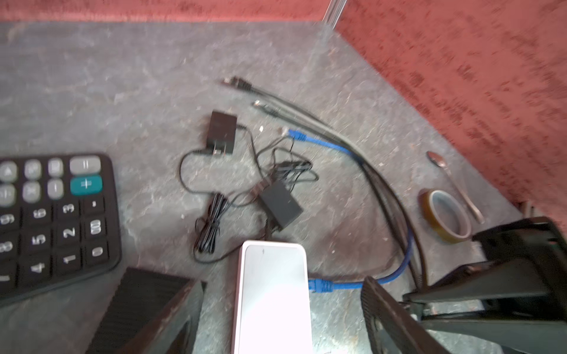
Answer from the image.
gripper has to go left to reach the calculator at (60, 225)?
Yes

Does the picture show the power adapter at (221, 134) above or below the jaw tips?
In the picture, the power adapter at (221, 134) is above the jaw tips.

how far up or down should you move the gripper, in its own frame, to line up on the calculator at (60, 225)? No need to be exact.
Shift 2 cm down.

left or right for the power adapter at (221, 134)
The answer is left.

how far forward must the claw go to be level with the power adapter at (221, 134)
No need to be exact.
Approximately 20 cm.

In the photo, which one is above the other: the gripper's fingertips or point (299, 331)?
In the photo, the gripper's fingertips are above point (299, 331).

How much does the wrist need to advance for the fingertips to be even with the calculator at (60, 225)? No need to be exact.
7 cm.

